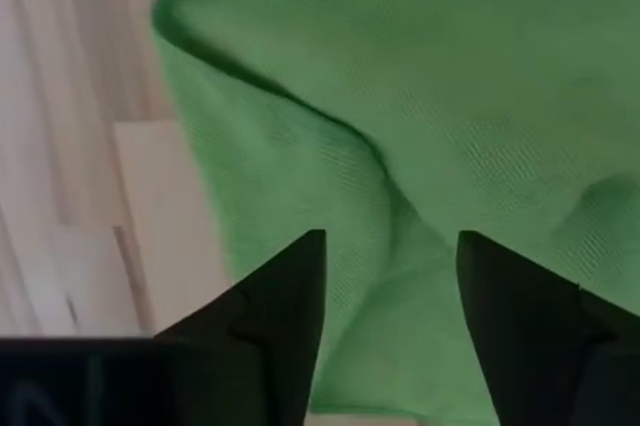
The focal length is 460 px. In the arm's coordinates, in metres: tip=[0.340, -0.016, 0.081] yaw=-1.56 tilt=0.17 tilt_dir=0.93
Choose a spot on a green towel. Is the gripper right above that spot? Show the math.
Green towel: at (519, 80)
Going straight down, the gripper lands at: (411, 177)
Error right in the image ≈ 0.040 m
Error up in the image ≈ 0.039 m
Image right, in the arm's axes = (cos(yaw), sin(yaw)) = (cos(-1.56), sin(-1.56)) = (0.011, -1.000)
Image up, in the arm's axes = (-sin(yaw), cos(yaw)) = (1.000, 0.011)
Move = error right × image right + error up × image up = 0.040 × (0.011, -1.000) + 0.039 × (1.000, 0.011) = (0.039, -0.040) m
New position = tip + move = (0.340, -0.016) + (0.039, -0.040) = (0.379, -0.056) m
Length of the move = √(0.039² + (-0.040)²) = 0.056 m
Lined up (within 0.02 m)? 0.056 ≥ 0.02, so no
